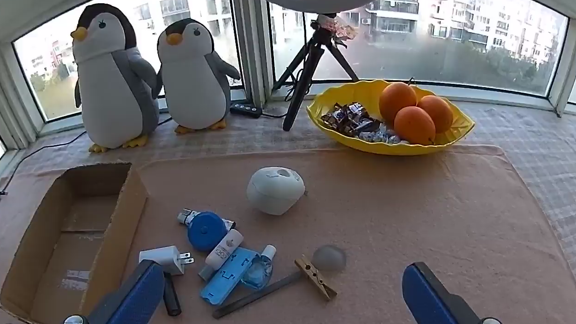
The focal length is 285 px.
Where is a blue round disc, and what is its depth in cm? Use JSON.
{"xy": [205, 230], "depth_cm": 33.6}
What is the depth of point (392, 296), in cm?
27.4
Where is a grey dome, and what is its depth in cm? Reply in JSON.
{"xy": [329, 258], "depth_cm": 31.5}
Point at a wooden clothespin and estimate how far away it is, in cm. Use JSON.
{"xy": [317, 278], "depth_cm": 28.7}
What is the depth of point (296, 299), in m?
0.285
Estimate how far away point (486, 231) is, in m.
0.315
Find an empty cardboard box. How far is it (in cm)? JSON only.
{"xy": [74, 243], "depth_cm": 34.1}
